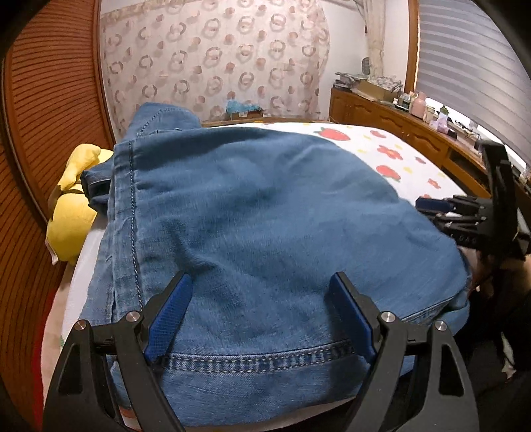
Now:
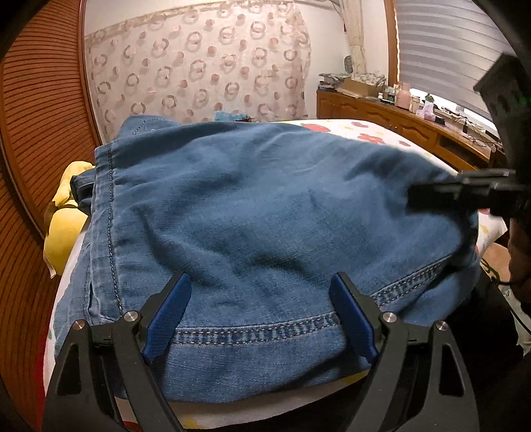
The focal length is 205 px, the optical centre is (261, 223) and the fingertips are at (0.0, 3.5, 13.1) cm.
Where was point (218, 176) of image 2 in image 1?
[252, 192]
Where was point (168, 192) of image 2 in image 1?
[201, 206]
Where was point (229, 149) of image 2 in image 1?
[261, 161]
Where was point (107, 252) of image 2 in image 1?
[132, 270]
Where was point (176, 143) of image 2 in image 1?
[203, 147]
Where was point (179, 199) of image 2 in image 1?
[214, 215]
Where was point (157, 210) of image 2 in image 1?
[191, 227]
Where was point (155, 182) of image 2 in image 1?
[183, 191]
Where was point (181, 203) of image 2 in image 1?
[216, 220]
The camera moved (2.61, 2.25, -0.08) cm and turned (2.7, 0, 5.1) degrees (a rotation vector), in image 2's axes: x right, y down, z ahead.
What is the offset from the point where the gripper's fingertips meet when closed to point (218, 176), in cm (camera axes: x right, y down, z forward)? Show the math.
Match in image 1: (252, 192)
Lens distortion: small
With the camera's turn undone = (252, 192) rotated by (-2.7, 0, -5.1) degrees = (250, 203)
Shift in x = 250 - 218 = 32 px
Pixels from centre = 250 - 261 = -11 px
Depth = (focal length · move right - pixels from centre · move ahead) / shift = (205 · 2.61 - (-11) · (-0.08)) / 32 = (535.05 - 0.88) / 32 = 534.17 / 32 = 16.7 cm
Right of the camera = (x - centre x) · depth / focal length = (218 - 261) · 16.7 / 205 = -3.5 cm
Down from the camera = (y - centre y) · depth / focal length = (176 - 223) · 16.7 / 205 = -3.8 cm
From the fingertips = (right, down, depth) - fingertips = (-3.5, -3.8, 16.7) - (0.0, 3.5, 13.1) = (-3.5, -7.3, 3.6) cm
Is that point where the fingertips would close? no
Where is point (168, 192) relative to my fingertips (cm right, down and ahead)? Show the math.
Match in image 1: (201, 206)
Lens distortion: too large to triangulate
Depth ≈ 14.7 cm
Right of the camera ≈ -7.2 cm
Down from the camera ≈ -2.5 cm
From the fingertips = (right, down, depth) - fingertips = (-7.2, -2.5, 14.7) - (0.0, 3.5, 13.1) = (-7.2, -6.0, 1.6) cm
Is that point where the fingertips would close? no
